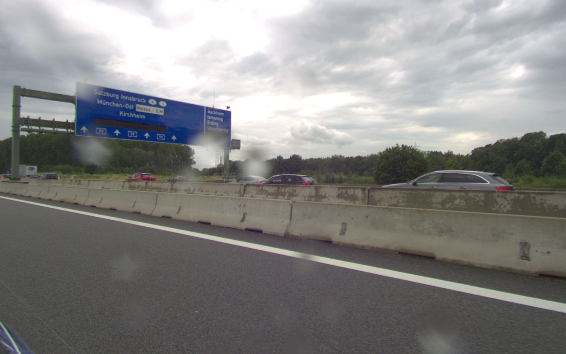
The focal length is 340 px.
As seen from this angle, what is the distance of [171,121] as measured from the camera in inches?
1765

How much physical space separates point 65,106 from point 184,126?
46.8 feet

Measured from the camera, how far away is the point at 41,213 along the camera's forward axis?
43.2 ft

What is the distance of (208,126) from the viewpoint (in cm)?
4941

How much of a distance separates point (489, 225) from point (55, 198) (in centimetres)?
2040

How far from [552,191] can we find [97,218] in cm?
1309

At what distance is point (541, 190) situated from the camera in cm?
1027

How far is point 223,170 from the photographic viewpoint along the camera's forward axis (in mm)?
55004

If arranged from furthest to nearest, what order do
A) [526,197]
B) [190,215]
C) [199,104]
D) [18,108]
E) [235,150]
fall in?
[235,150] > [199,104] > [18,108] > [190,215] > [526,197]

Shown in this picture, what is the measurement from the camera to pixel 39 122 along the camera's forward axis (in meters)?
34.3

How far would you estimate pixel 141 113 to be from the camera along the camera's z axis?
41768 millimetres

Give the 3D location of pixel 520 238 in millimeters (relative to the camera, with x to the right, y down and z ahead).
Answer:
(3426, 857, 4972)

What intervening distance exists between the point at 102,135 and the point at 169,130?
836 centimetres

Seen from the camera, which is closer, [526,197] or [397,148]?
[526,197]

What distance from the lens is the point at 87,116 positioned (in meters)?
37.1

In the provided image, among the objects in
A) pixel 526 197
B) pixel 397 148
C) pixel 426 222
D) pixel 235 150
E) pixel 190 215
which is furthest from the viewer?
pixel 397 148

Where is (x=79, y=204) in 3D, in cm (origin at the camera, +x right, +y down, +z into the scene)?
(-938, 123, 1579)

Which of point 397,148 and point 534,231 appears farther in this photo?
point 397,148

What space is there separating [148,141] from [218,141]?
35.7ft

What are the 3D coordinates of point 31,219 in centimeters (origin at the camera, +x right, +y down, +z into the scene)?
(-834, 135, 1134)

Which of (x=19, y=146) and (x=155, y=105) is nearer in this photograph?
(x=19, y=146)

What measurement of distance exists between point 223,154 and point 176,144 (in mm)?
10612

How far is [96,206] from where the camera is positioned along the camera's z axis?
47.9ft
